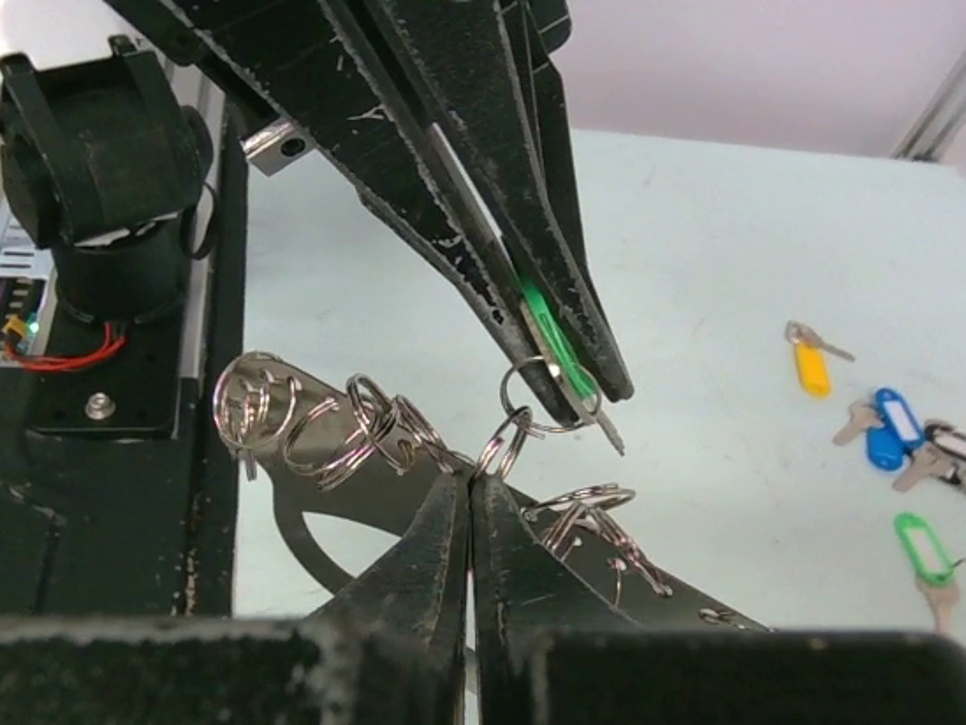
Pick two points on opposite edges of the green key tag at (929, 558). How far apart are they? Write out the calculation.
True size ≈ 4.6 cm
Opposite edges: (907, 513), (943, 585)
Size in pixels = √((943 - 907)² + (585 - 513)²) = 80 px
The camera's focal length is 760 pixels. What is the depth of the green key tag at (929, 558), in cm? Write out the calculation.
Depth = focal length · true size / size in pixels = 760 · 4.6 / 80 = 43.7 cm
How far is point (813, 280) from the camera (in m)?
0.603
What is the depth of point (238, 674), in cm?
3.3
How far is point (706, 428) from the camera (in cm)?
48.0
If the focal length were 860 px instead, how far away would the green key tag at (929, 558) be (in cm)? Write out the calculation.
Depth = focal length · true size / size in pixels = 860 · 4.6 / 80 = 49.4 cm
